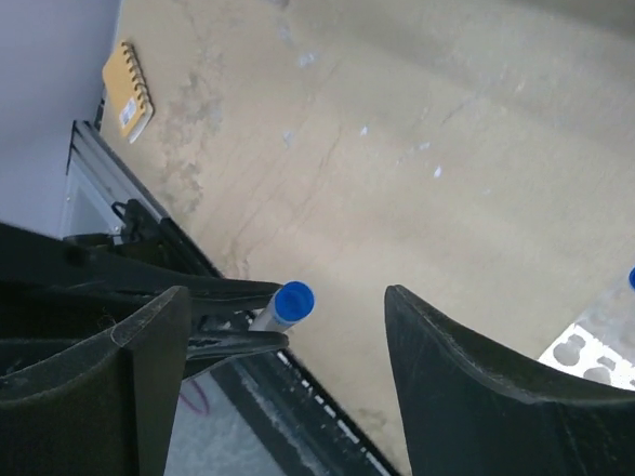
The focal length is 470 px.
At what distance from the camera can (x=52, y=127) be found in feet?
2.244

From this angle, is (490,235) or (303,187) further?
(303,187)

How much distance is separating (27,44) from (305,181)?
45.3cm

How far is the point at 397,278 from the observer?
1.242 ft

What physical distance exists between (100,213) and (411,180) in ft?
1.719

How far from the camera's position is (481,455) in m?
0.075

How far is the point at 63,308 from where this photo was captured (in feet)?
0.539

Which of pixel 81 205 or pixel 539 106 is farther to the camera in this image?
pixel 81 205

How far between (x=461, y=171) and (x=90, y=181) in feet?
1.909

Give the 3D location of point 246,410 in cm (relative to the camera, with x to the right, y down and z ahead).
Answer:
(-8.0, 19.3, 51.8)

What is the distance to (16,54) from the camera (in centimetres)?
59.2

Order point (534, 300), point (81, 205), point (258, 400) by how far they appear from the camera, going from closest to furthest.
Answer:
point (534, 300), point (258, 400), point (81, 205)

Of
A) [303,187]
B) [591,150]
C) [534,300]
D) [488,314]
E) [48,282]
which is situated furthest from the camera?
[303,187]

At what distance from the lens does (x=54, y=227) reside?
79.1cm

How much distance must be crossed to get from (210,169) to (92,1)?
0.321 metres

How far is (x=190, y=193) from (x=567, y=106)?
0.394 meters

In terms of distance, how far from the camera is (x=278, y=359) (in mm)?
479

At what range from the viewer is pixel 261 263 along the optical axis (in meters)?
0.482

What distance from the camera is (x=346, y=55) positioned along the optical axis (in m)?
0.379

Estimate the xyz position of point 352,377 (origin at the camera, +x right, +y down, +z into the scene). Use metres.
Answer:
(0.031, 0.125, 0.424)

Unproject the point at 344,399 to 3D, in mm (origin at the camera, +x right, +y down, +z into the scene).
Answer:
(24, 149, 433)

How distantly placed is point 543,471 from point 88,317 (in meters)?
0.158

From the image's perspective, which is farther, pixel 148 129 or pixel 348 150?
pixel 148 129
